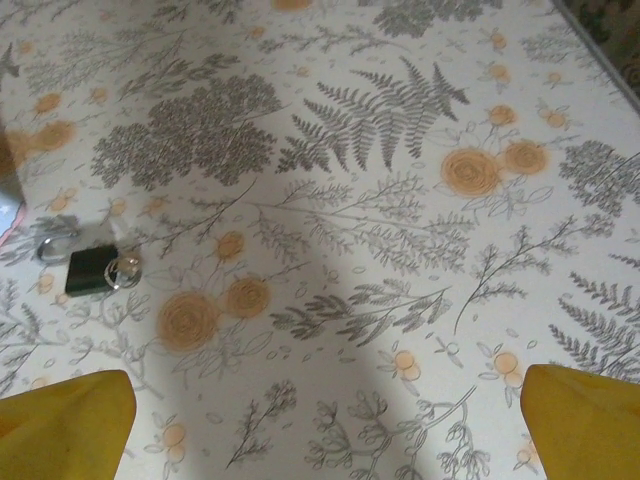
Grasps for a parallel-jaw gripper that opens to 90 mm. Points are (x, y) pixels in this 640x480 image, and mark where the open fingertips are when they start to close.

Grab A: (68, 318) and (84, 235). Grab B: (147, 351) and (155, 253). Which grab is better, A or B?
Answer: A

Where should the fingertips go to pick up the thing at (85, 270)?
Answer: [[95, 224], [100, 325]]

